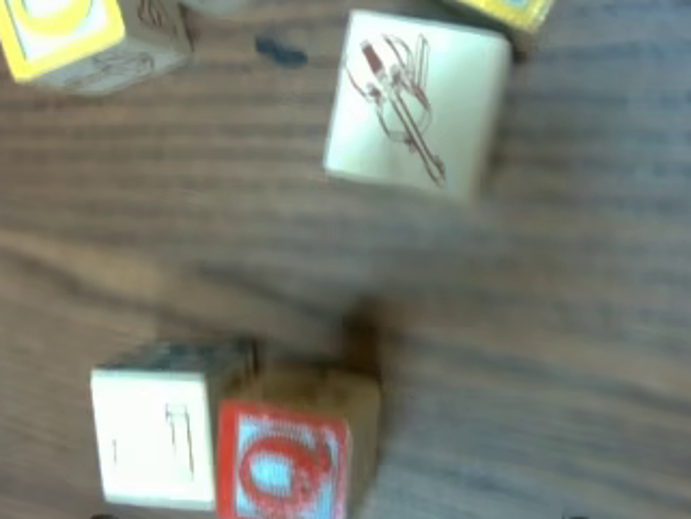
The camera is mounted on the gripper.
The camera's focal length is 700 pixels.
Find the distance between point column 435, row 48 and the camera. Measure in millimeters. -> It's roughly 130 mm from the lens.
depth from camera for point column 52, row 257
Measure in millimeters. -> About 190 mm.
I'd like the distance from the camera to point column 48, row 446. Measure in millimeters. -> Its depth is about 199 mm.
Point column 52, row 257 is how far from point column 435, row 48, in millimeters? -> ~120 mm
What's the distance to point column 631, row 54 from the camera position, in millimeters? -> It's 148 mm away.
